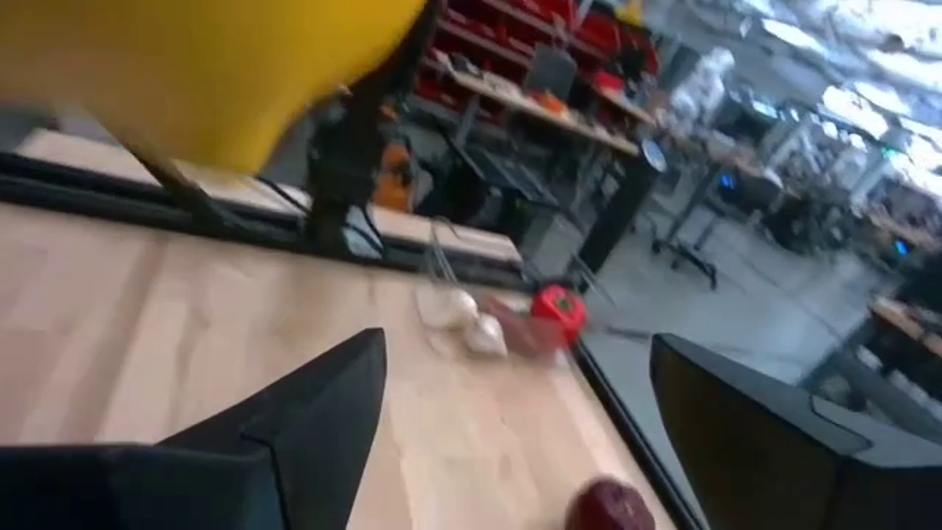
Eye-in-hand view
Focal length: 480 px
which way in the cam pic up or down so the jaws face the dark red apple located at (x=607, y=507)
[A] down
[B] up
A
By how much, and which way, is the dark red apple located at (x=607, y=507) off to the side of the gripper?
[A] 9.9 cm to the left
[B] 9.9 cm to the right
B
how far do the fingers have to go forward to get to the dark red apple located at (x=607, y=507)
[A] 5.2 cm
[B] 10.4 cm
[C] 20.7 cm
[D] 2.6 cm
C
